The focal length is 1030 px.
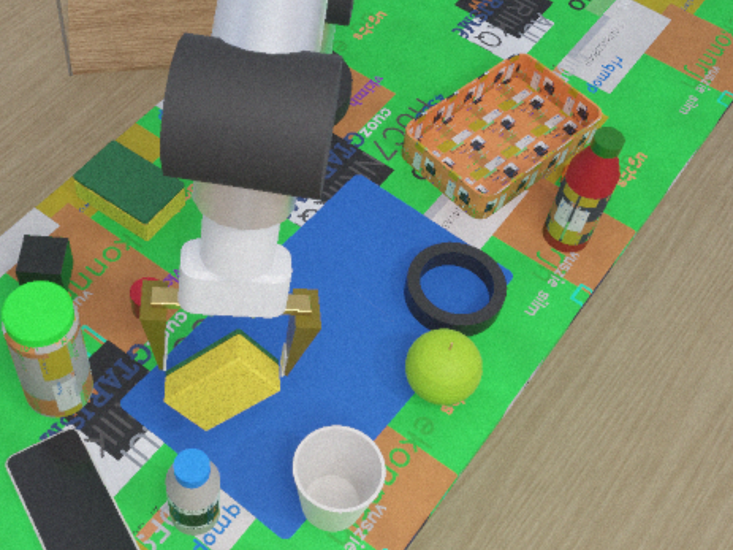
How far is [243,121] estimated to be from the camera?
0.664 meters

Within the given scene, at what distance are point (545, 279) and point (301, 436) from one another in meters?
0.320

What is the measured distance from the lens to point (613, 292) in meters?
2.039

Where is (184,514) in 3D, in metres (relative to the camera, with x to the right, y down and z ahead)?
(-0.155, 0.204, 0.867)

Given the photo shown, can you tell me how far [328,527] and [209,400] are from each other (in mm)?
154

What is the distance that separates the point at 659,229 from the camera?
7.025ft

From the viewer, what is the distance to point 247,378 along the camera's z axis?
0.873 metres

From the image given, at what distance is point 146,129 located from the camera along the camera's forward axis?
1167mm

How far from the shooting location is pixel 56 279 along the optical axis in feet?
3.280

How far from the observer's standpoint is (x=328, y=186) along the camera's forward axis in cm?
114.9

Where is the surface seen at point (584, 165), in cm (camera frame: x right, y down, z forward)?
(21.4, -10.7, 103.8)

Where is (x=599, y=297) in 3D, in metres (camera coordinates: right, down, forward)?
(0.445, 0.043, 2.029)

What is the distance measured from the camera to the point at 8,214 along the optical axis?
1.981 metres

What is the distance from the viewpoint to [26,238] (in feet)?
3.315
